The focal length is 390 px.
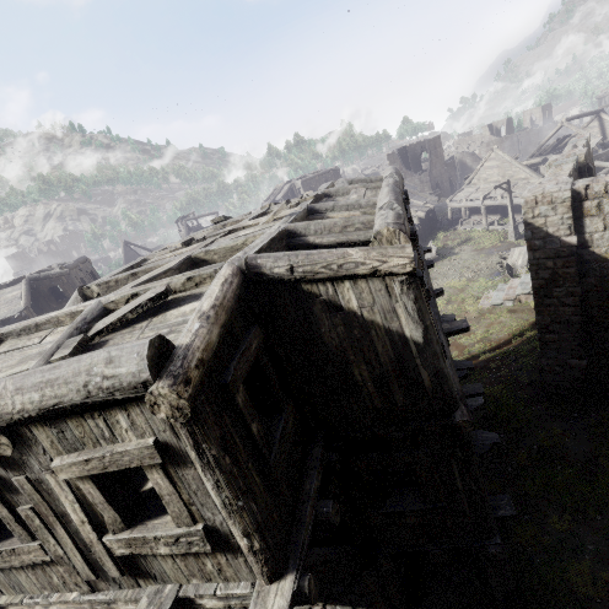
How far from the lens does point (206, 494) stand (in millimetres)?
4062

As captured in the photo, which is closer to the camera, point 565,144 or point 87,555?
point 87,555

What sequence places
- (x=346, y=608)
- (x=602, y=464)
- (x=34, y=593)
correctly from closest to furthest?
(x=34, y=593) < (x=346, y=608) < (x=602, y=464)

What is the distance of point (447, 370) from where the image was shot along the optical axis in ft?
18.5

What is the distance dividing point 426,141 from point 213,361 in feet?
194

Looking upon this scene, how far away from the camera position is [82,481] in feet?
14.3

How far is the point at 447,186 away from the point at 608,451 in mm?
55338

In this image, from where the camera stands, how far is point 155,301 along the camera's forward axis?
209 inches

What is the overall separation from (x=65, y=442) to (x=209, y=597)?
2428mm

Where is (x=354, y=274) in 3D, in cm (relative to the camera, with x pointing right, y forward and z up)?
(68, 528, 40)

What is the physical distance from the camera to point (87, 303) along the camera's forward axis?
6371 mm

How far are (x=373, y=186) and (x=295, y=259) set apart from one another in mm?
6631

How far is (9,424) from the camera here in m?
4.24

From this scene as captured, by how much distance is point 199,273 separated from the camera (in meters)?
5.61

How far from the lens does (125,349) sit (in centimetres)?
379

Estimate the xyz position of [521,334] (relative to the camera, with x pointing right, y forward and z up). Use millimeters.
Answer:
(10692, 18611, -1483)

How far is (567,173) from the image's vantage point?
12.3 m

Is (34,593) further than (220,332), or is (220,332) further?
(34,593)

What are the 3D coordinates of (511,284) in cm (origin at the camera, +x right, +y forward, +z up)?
(1242, 2281, 121)

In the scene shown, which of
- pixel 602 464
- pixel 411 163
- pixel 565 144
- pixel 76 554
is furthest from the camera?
pixel 411 163

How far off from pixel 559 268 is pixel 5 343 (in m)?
13.7

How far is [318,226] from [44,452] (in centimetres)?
530
